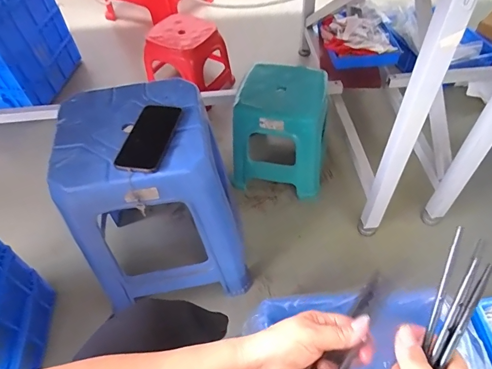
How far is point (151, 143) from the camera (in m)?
0.621
